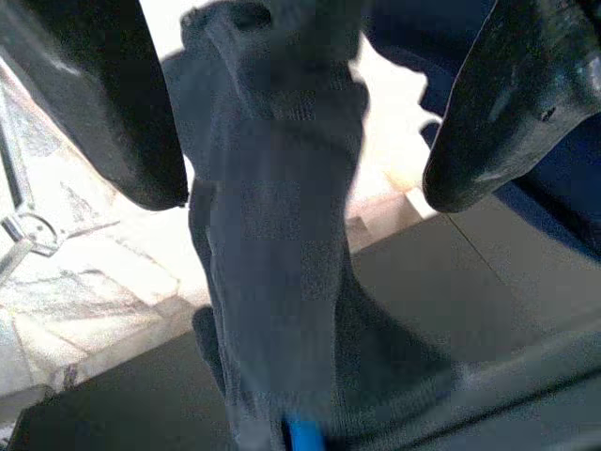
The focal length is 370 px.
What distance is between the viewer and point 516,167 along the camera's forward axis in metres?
0.074

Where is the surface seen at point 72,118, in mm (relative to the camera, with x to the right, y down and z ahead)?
(-38, -19, 62)

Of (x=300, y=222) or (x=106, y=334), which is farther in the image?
(x=106, y=334)

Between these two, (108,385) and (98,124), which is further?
(108,385)

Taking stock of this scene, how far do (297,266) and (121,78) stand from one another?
47 millimetres

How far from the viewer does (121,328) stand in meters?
1.129

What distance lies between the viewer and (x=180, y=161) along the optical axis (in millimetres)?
90

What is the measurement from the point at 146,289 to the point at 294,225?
108.1cm

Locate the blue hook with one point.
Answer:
(302,434)

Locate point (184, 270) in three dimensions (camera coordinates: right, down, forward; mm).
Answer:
(-320, 105, 1034)

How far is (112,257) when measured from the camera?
3.186 ft

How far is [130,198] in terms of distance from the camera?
0.090 m

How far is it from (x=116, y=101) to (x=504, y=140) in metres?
0.068

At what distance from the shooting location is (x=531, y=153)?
0.069 metres

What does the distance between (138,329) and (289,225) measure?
1211 mm

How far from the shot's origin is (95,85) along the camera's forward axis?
57mm

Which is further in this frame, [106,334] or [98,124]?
[106,334]

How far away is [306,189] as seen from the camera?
0.265 ft
